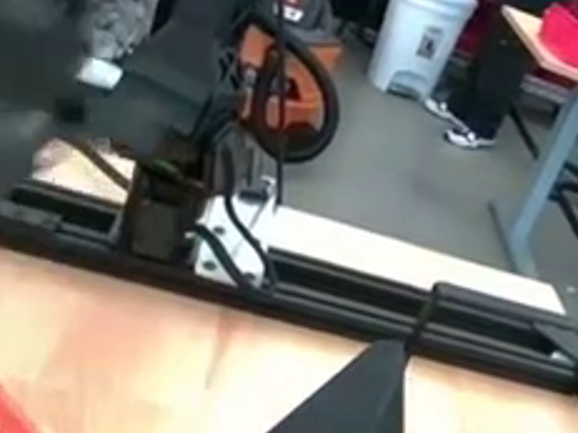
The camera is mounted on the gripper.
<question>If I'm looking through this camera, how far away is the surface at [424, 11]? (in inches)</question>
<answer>143.5in</answer>
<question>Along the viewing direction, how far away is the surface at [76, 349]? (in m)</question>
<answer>0.520m</answer>
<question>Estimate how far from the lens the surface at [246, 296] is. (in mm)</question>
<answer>601mm</answer>
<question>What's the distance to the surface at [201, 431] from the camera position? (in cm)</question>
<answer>48.8cm</answer>
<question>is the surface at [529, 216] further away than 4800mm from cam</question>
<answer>nope</answer>
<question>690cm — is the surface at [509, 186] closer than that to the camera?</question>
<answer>yep</answer>
